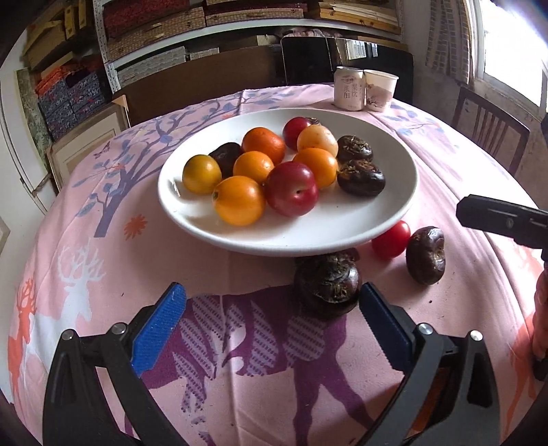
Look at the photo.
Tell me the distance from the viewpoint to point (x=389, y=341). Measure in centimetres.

6.9 centimetres

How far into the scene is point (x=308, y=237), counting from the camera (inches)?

5.9 inches

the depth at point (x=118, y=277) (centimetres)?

14.9 centimetres

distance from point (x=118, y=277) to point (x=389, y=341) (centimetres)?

20.4 centimetres

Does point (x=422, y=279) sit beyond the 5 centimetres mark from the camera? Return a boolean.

true

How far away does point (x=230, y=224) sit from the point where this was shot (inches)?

5.8 inches

